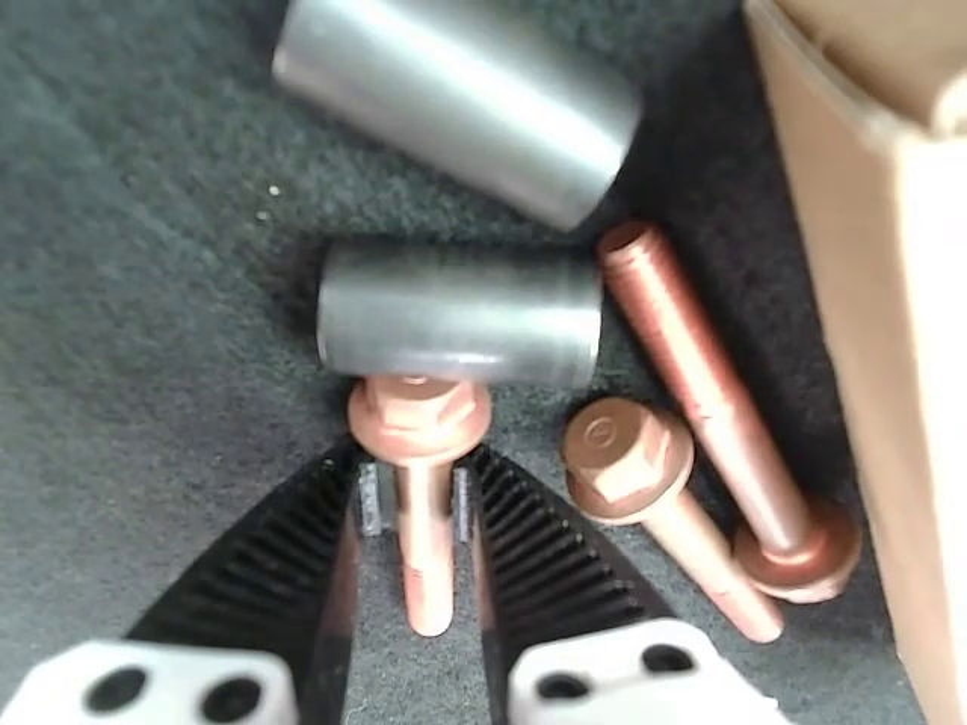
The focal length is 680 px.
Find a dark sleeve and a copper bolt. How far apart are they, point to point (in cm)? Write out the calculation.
Dark sleeve: pixel (461, 319), depth ≈ 9.4 cm
Copper bolt: pixel (425, 558), depth ≈ 12.8 cm
Gap across the image ≈ 4.4 cm
Depth gap = 12.8 - 9.4 = 3.4 cm
Distance = √(gap across the image² + depth gap²) = √(4.4² + 3.4²) = 5.6 cm
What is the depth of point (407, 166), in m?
0.090
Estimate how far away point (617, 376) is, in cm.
12.1
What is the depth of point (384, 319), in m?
0.094
